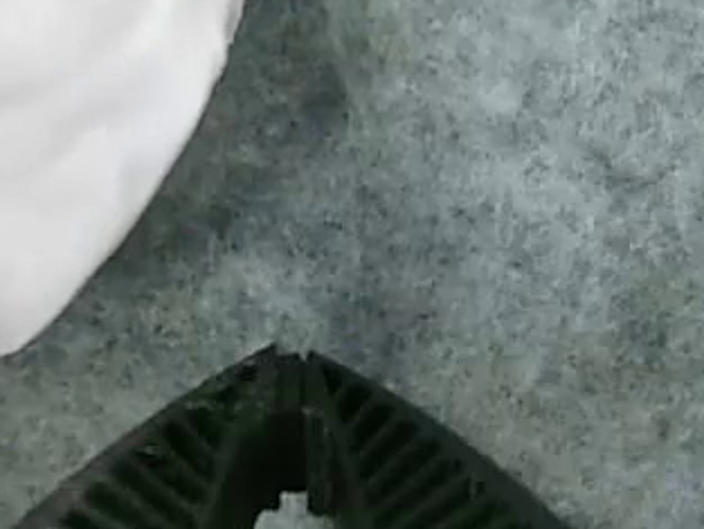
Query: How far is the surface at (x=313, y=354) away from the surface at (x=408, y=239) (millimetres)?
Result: 21 mm
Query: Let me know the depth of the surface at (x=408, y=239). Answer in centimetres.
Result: 13.8 cm
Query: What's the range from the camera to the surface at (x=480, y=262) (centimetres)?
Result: 13.7 cm
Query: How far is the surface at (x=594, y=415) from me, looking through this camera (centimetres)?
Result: 13.7 cm
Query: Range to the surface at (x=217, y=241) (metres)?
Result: 0.139 m
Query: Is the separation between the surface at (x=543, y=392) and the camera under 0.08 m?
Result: no
